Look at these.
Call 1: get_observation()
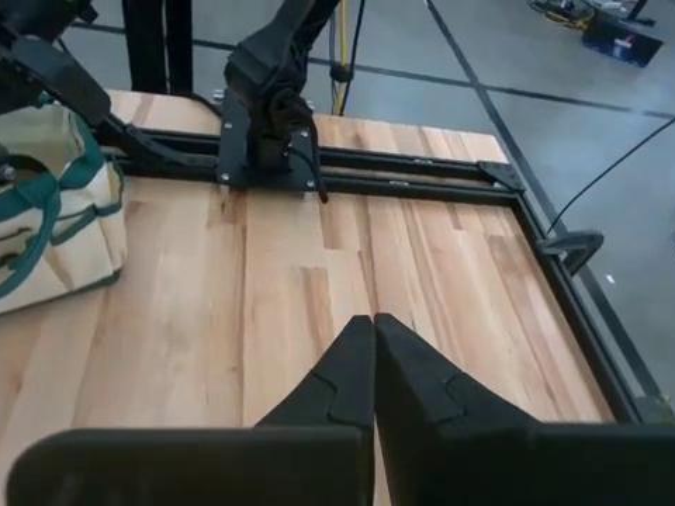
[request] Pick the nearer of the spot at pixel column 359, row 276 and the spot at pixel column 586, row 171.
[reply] The spot at pixel column 359, row 276.
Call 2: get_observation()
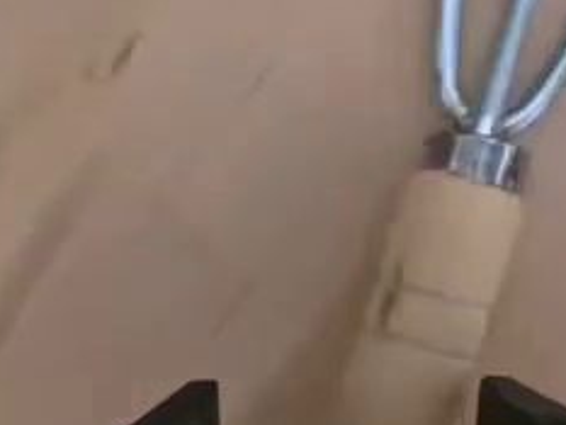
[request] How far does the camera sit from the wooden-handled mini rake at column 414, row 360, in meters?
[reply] Approximately 0.12 m.
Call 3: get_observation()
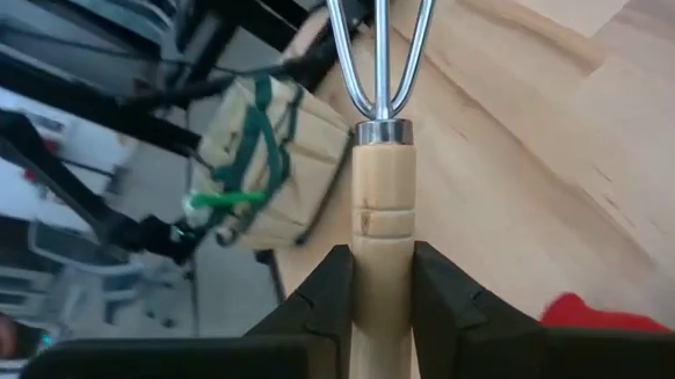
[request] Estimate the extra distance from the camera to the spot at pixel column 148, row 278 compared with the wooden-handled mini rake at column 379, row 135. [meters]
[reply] Approximately 2.72 m.
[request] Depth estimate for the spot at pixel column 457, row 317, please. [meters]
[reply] Approximately 0.06 m.
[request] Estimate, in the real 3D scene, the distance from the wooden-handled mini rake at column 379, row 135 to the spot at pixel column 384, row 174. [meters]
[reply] Approximately 0.01 m.
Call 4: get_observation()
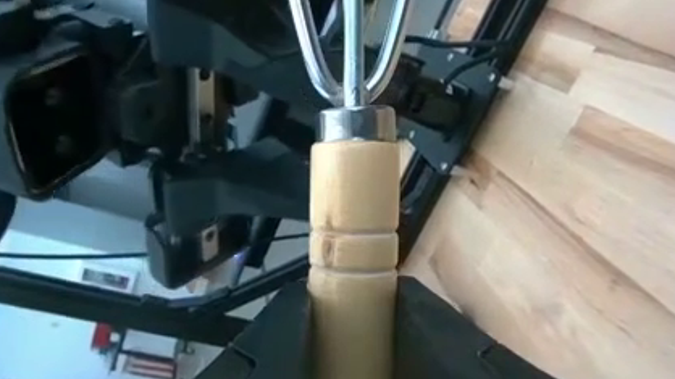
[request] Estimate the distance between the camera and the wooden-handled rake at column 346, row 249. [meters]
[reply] Approximately 0.09 m.
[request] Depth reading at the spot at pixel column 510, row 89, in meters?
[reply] Approximately 0.57 m.
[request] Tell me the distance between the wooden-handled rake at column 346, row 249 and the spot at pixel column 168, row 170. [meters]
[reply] Approximately 0.14 m.
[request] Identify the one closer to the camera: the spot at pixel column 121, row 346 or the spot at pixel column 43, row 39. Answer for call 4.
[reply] The spot at pixel column 43, row 39.
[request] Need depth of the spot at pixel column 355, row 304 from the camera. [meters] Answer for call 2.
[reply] Approximately 0.12 m.
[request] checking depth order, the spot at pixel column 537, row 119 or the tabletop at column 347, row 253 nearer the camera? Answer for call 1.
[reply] The tabletop at column 347, row 253.
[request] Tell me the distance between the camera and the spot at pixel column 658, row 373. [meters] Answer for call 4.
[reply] Approximately 0.35 m.
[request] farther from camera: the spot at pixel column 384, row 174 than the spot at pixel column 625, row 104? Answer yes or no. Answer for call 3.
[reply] No.
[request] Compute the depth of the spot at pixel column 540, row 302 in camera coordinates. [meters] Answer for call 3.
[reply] Approximately 0.27 m.
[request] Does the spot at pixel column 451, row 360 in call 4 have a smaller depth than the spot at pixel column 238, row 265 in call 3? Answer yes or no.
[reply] Yes.
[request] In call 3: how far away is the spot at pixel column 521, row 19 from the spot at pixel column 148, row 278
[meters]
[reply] Approximately 3.05 m.
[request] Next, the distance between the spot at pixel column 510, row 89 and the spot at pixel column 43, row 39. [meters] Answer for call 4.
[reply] Approximately 0.49 m.
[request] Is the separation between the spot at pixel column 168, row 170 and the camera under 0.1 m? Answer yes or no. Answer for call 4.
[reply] No.
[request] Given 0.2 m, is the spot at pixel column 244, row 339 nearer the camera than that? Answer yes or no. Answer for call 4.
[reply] Yes.
